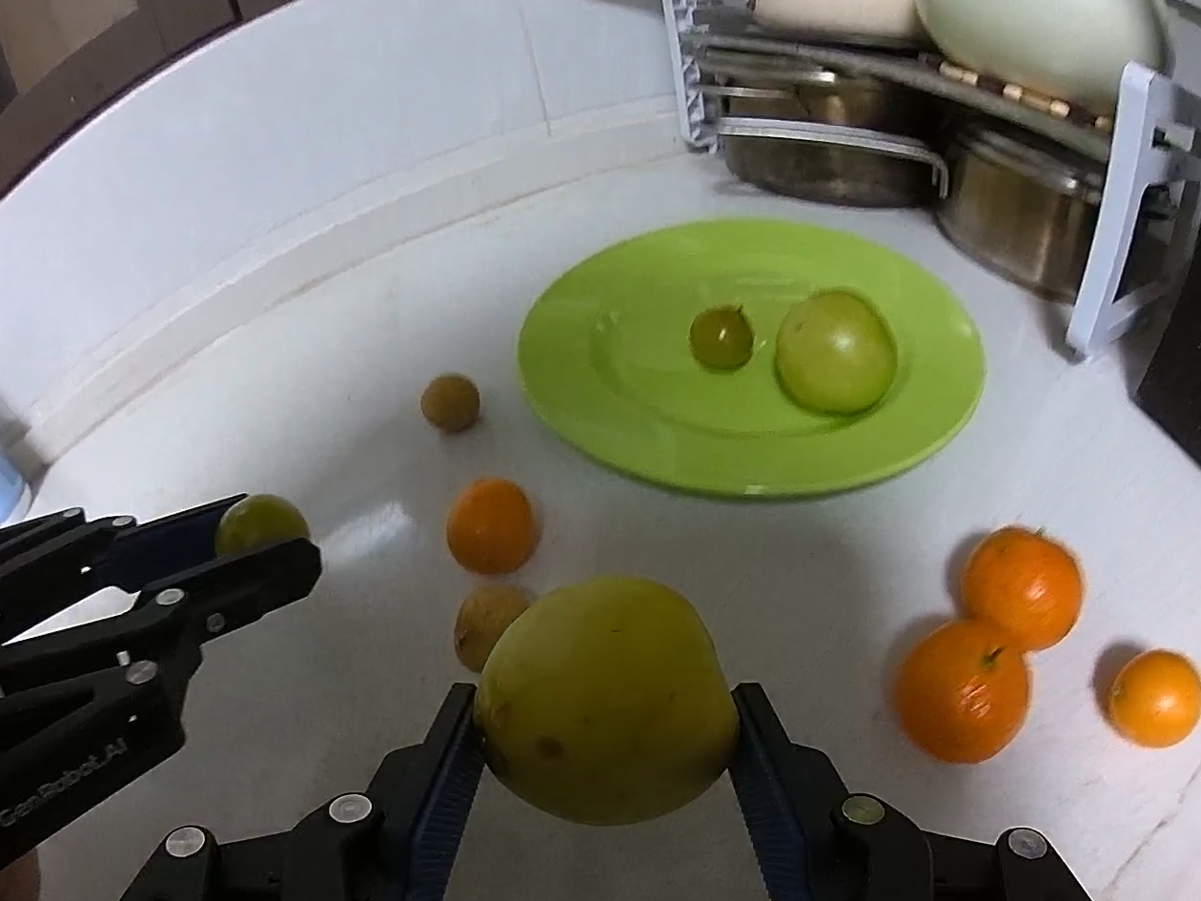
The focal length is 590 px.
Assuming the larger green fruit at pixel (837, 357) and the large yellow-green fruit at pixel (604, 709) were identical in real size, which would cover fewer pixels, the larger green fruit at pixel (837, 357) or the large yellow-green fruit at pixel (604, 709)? the larger green fruit
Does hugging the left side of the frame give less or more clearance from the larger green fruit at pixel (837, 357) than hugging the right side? more
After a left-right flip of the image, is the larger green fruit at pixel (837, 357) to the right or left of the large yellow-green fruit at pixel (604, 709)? left
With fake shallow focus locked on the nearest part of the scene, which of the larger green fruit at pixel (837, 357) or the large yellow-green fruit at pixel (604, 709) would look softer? the larger green fruit
